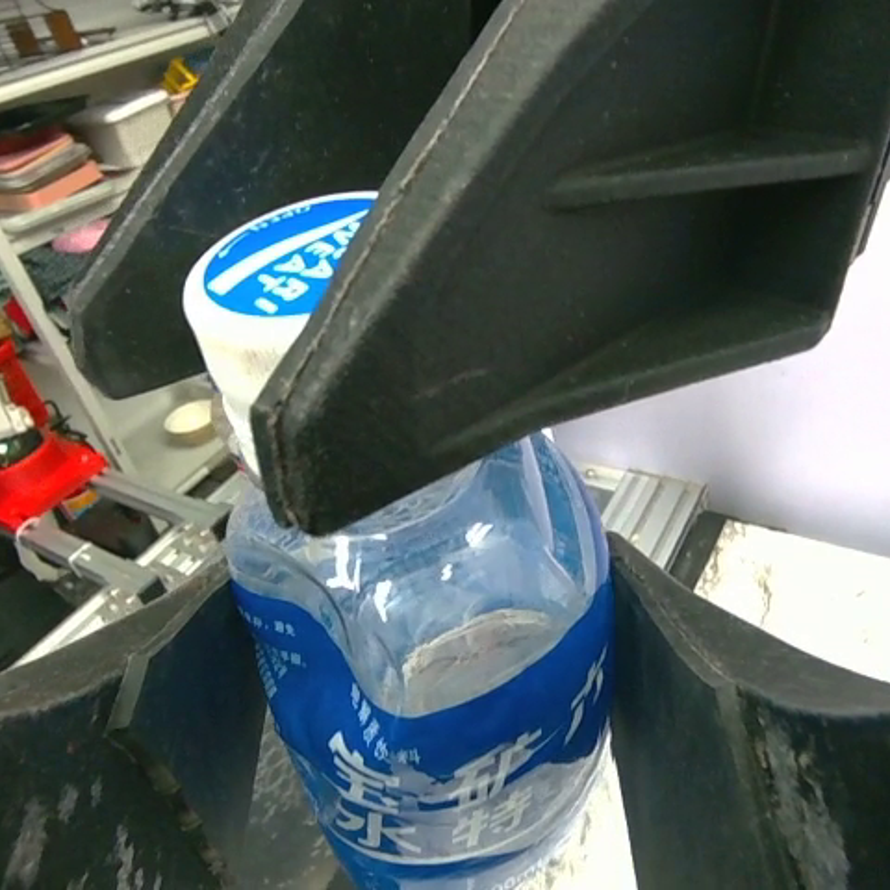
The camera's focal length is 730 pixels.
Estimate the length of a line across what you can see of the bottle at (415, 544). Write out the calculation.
Actual size ≈ 5.4 cm
Endpoints: (232, 577), (597, 513)
Size in pixels = √((597 − 232)² + (577 − 513)²) = 371 px
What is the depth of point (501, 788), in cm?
10.3
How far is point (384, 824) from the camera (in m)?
0.104
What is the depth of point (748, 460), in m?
0.768
